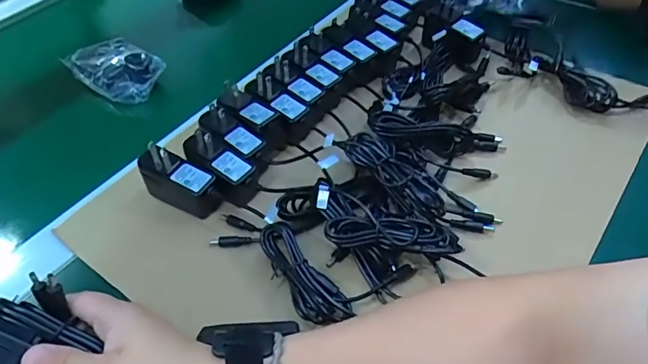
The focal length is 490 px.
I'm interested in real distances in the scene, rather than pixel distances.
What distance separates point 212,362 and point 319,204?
16.2 cm

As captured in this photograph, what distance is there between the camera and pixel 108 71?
1.909ft

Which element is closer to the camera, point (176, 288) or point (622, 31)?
point (176, 288)

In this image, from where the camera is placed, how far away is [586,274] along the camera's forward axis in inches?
11.41

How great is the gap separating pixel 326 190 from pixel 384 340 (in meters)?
0.144

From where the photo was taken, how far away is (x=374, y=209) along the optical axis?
41.4 cm

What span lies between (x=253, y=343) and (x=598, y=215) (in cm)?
42.7

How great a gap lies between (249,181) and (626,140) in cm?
36.8

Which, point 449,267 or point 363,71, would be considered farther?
point 363,71

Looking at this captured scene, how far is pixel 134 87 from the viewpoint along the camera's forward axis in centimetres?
57.8

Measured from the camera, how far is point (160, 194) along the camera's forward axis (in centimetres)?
44.1

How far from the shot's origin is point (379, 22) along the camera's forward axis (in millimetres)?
575

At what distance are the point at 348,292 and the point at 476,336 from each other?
0.123m

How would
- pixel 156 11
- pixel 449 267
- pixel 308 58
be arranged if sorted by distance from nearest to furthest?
pixel 449 267 → pixel 308 58 → pixel 156 11

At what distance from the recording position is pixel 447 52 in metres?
0.554

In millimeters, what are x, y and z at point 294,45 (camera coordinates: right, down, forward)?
(-31, -143, 515)

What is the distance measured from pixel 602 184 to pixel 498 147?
13.3cm

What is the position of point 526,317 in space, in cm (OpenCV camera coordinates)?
(11.4, 7.6, 27.7)

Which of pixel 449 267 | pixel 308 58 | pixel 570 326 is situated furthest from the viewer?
pixel 308 58

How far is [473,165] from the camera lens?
474 millimetres

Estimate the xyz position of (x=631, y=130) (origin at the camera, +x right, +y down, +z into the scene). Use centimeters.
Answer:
(30.2, -5.1, 48.5)

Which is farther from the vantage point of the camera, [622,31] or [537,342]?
[622,31]

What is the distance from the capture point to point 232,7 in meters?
0.751
